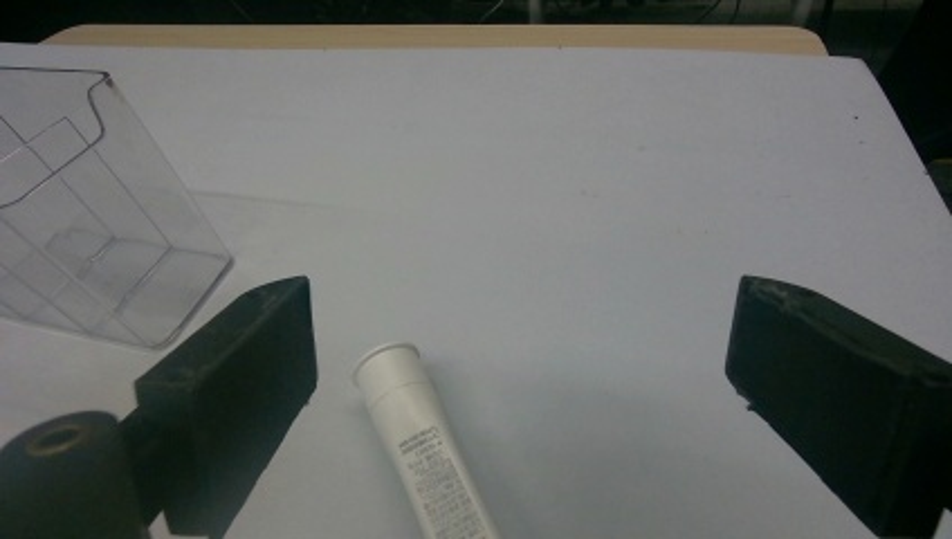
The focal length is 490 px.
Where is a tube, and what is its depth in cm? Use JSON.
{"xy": [423, 450], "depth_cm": 15.3}
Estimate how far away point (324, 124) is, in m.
0.33
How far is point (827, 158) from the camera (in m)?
0.26
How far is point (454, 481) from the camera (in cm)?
14.7
